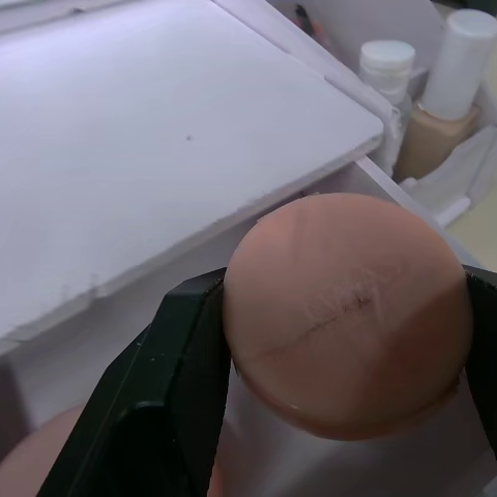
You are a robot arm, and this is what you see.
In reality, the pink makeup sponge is 50 mm wide.
